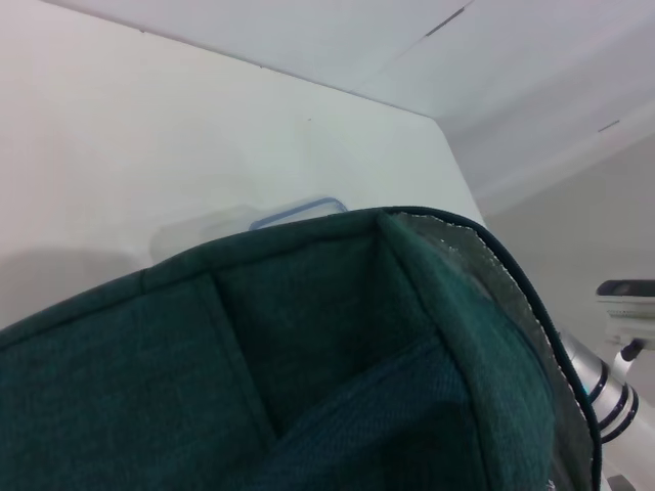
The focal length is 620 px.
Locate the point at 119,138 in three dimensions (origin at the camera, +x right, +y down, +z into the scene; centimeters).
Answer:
(-12.5, -6.8, 38.8)

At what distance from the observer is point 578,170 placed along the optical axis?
4.661ft

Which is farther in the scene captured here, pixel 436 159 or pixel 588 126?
pixel 588 126

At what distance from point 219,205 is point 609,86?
0.728 meters

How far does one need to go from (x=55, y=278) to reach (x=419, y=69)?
46.4cm

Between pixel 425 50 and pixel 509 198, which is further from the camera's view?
pixel 509 198

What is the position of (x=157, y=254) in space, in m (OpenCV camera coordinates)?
(-0.097, 0.004, 0.370)

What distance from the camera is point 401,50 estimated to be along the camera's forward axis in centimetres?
60.4

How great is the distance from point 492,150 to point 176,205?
2.512 feet

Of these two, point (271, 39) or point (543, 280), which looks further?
point (543, 280)

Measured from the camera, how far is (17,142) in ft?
1.088

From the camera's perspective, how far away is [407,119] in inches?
30.62

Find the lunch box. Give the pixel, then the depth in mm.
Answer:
(298,210), 505 mm

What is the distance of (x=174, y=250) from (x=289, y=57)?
0.808 feet

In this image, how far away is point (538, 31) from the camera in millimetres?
665

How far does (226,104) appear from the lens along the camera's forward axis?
492 millimetres

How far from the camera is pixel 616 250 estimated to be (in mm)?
1416

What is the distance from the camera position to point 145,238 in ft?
1.211
